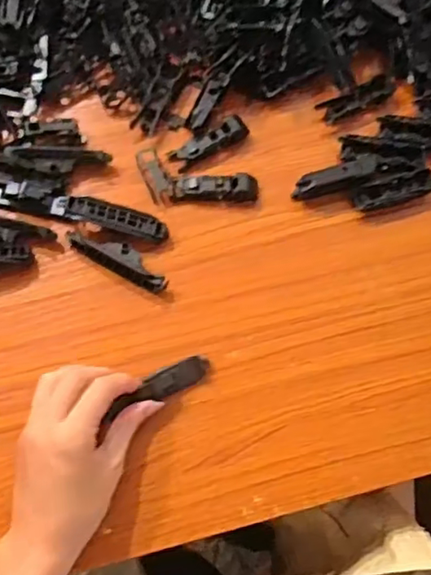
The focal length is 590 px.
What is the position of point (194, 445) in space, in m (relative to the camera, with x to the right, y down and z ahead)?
(-0.015, 0.108, 0.397)

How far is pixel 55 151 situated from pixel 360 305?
260 mm

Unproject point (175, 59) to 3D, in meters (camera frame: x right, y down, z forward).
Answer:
(-0.033, -0.185, 0.492)

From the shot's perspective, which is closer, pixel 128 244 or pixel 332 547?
pixel 128 244

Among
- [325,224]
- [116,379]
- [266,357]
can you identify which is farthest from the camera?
[325,224]

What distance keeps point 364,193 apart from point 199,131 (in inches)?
5.40

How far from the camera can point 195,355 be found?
1.342ft

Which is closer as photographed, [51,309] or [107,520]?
[107,520]

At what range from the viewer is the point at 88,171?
45.4cm

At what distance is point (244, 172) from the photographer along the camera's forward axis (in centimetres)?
47.5

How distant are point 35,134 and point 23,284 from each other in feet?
0.393

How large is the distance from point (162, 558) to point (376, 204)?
468 mm

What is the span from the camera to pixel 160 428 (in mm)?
400

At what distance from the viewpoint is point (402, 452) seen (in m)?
0.408

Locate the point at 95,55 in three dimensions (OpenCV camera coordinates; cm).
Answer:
(-9.7, -18.6, 48.3)

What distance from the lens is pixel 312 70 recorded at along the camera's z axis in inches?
19.61

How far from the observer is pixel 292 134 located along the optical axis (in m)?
0.492

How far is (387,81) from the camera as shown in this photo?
0.512 meters

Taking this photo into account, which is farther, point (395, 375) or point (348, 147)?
point (348, 147)

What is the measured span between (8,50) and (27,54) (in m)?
0.015

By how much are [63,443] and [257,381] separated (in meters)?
0.145

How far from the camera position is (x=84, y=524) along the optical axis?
1.104 ft

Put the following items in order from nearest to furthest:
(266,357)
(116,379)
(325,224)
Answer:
1. (116,379)
2. (266,357)
3. (325,224)
